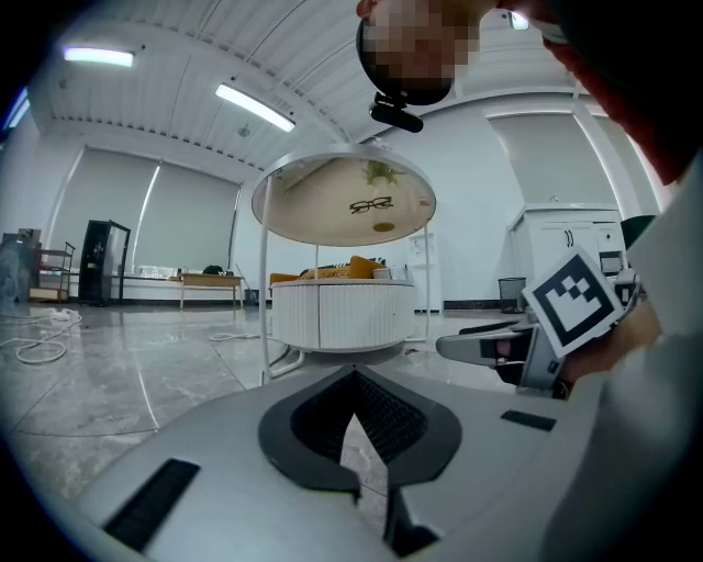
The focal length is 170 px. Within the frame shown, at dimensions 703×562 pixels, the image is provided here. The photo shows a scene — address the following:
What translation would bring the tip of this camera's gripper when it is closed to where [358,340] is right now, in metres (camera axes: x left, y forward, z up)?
(-0.005, 0.212, -0.063)

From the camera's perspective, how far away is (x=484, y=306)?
143.3 centimetres

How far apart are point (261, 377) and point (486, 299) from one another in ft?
6.362

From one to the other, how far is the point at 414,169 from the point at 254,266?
11.353 ft

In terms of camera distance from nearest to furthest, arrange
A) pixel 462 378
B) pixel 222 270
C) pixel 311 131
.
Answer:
pixel 462 378 → pixel 311 131 → pixel 222 270

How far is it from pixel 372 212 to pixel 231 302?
313.1 centimetres

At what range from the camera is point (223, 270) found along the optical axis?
2.705 m

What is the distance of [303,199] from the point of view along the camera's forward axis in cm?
41.5

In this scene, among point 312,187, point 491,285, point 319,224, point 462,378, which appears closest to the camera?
point 462,378

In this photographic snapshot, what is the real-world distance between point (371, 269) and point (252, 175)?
11.182 feet

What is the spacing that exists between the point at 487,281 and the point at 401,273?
3.131 feet

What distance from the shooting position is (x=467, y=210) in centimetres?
154.3

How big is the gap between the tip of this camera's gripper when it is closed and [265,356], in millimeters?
248

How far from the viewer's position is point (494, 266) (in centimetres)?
139.1

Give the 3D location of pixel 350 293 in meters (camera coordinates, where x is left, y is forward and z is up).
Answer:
(0.002, 0.322, -0.021)

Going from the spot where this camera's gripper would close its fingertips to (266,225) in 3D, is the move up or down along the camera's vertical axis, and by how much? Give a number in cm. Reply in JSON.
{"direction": "up", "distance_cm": 16.3}

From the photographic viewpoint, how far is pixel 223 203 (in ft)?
8.630

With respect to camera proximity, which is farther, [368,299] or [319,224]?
[319,224]

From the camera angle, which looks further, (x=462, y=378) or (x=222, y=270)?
(x=222, y=270)

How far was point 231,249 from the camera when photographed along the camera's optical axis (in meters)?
2.798

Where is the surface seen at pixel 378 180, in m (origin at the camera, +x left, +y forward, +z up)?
(-0.064, 0.363, 0.249)

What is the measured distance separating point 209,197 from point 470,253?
429.5cm

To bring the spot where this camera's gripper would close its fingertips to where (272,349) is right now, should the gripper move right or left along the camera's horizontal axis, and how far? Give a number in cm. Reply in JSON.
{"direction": "left", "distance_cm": 25.8}

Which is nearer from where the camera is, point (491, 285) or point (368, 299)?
point (368, 299)

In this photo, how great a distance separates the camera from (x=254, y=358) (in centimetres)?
40.8

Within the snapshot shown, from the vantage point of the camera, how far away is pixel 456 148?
155.6cm

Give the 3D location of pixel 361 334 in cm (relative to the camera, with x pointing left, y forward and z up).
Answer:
(-2.0, 32.4, -10.3)
